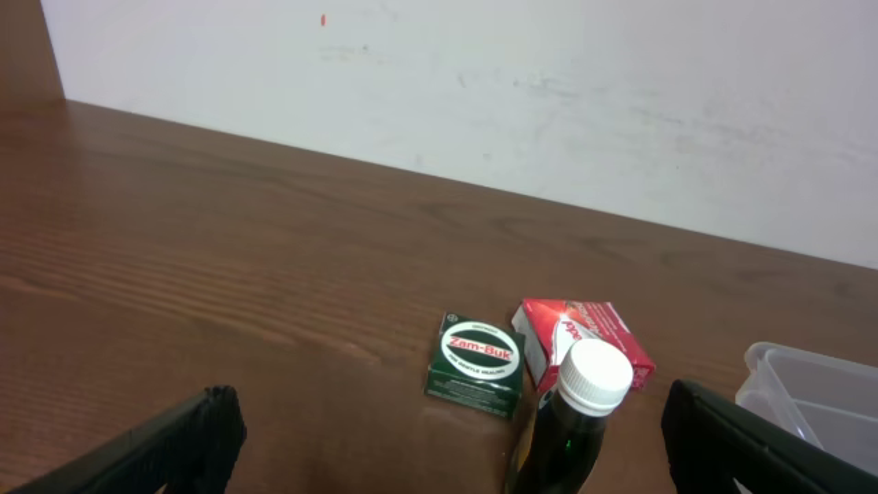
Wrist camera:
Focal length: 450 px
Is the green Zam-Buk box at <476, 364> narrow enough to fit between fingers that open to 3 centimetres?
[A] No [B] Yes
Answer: A
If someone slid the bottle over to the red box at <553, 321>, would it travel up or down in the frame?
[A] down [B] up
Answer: B
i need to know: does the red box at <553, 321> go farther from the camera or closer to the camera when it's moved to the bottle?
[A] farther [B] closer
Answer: B
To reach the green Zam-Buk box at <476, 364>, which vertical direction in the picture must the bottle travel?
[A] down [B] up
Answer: B
